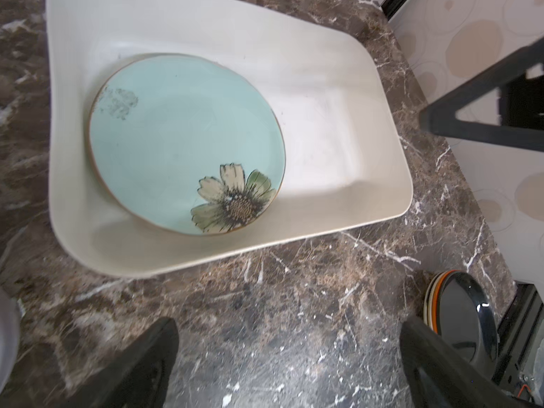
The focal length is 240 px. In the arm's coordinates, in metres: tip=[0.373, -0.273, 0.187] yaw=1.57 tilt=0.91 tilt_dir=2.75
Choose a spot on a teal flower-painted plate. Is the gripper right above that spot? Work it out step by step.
Teal flower-painted plate: pixel (179, 138)
Spot straight below the gripper: (209, 308)
Error right in the picture ≈ -0.052 m
Error up in the picture ≈ 0.164 m
Picture right, in the arm's axes = (cos(yaw), sin(yaw)) = (cos(1.57), sin(1.57)) = (0.001, 1.000)
Picture up, in the arm's axes = (-sin(yaw), cos(yaw)) = (-1.000, 0.001)
Move = error right · picture right + error up · picture up = -0.052 · (0.001, 1.000) + 0.164 · (-1.000, 0.001) = (-0.164, -0.052) m
New position = tip + move = (0.373, -0.273) + (-0.164, -0.052) = (0.209, -0.325) m
Distance to move = √((-0.164)² + (-0.052)²) = 0.172 m
Lined up (within 0.02 m)? 0.172 ≥ 0.02, so no
